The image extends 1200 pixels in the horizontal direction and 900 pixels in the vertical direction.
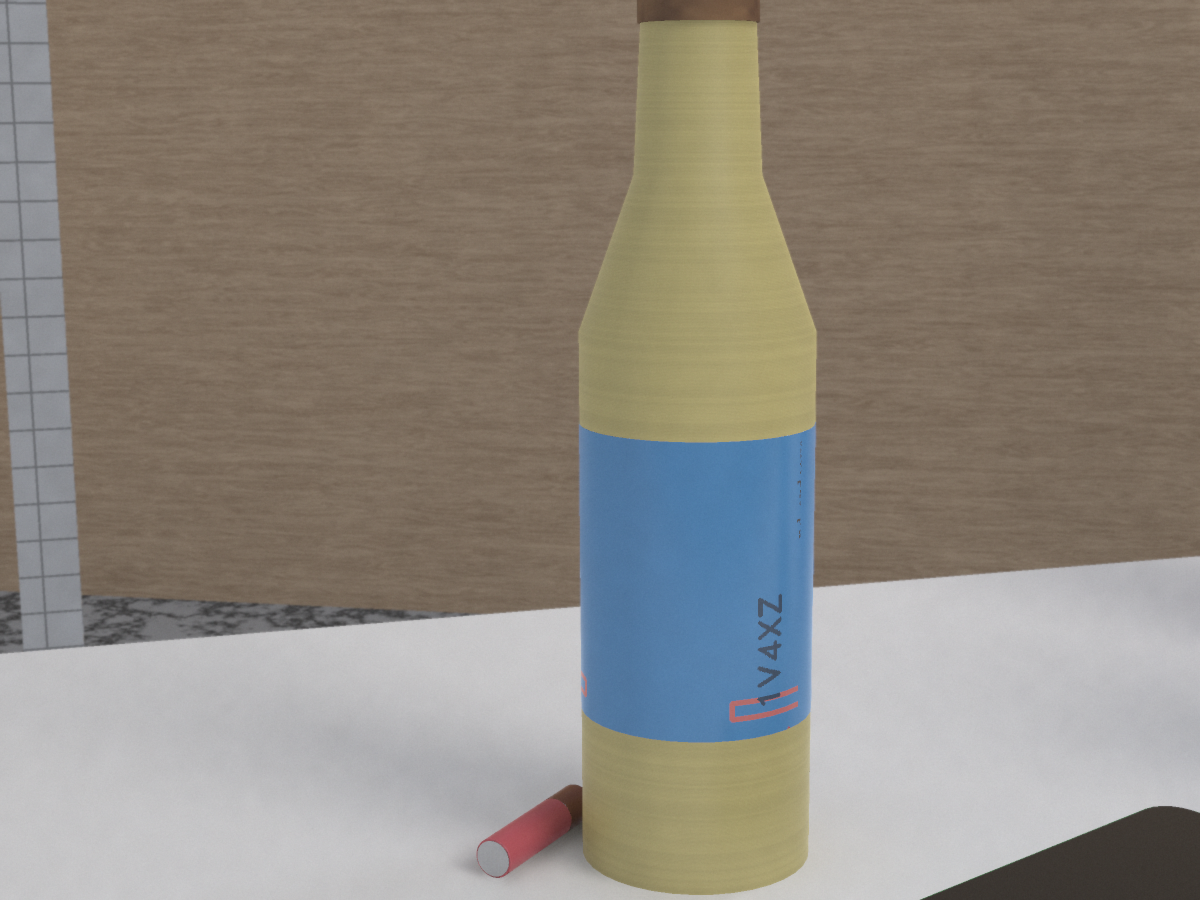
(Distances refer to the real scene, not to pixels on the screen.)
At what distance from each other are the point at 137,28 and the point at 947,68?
1536mm

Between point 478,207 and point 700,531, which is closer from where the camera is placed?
point 700,531

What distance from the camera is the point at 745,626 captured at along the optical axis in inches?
17.63

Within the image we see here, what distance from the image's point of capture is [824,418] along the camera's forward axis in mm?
3405

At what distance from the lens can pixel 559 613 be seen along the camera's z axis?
716 mm

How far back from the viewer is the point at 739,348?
435 millimetres

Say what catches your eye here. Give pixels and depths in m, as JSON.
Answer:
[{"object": "battery", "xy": [531, 832], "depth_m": 0.477}]

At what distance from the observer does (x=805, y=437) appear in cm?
45.3

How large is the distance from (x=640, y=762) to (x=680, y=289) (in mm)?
118

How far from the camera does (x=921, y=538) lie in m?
3.41

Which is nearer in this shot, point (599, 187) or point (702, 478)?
point (702, 478)

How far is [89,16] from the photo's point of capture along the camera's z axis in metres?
3.54

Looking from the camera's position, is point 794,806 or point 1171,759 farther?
point 1171,759

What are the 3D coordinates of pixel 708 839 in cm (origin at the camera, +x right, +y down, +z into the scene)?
(2.7, 9.7, 45.6)

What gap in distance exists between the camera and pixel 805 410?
451 mm

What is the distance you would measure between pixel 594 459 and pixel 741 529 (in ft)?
0.13

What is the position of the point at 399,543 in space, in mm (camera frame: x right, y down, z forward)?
(-395, 184, 3611)

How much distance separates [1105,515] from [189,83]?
1907 millimetres
